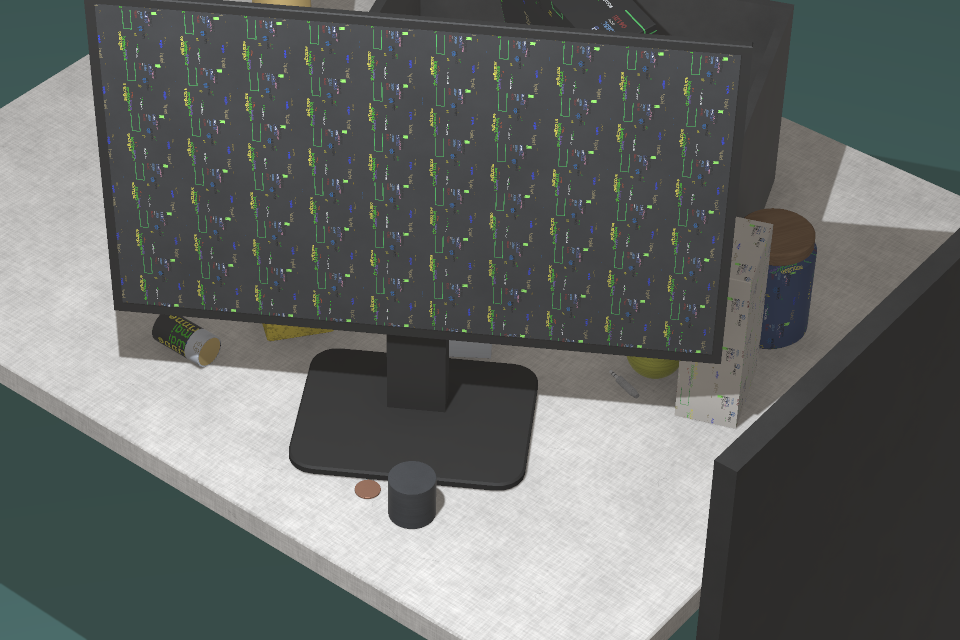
Query: what is distance of the plug seen at 625,385 to the camera
I need it in m.
Result: Depth: 2.5 m.
Query: How far is the cylinder seen at 412,495 from where the picture was taken? I need it in m.
Result: 2.3 m.
Query: Which is closer to where the photo was taken from, the monitor seen at 419,204 or pixel 348,607?
Result: Looks like the monitor seen at 419,204.
Query: what's the real distance the coin seen at 367,489 to the monitor seen at 419,204
I need it in m.
Result: Looks like 0.3 m.
Query: Measure pixel 763,98 to the cylinder seen at 412,495, straight line. I need it in m.
Result: Approximately 0.5 m.
